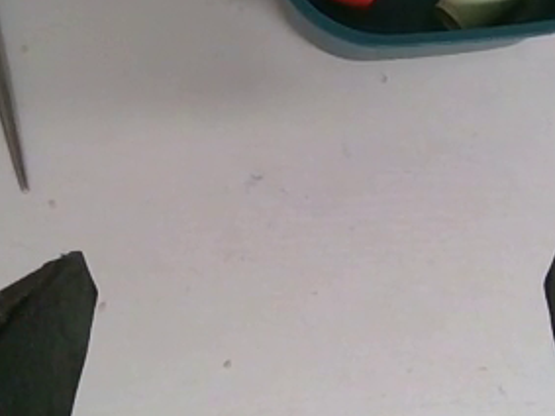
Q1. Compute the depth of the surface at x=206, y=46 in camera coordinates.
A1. 15.3 inches, roughly.

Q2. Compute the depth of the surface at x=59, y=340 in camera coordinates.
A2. 5.1 inches, roughly.

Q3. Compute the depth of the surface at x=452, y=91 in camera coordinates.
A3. 15.5 inches, roughly.

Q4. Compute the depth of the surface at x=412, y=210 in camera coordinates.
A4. 15.3 inches, roughly.

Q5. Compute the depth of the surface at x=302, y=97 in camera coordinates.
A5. 15.3 inches, roughly.

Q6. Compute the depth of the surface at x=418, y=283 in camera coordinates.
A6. 15.2 inches, roughly.

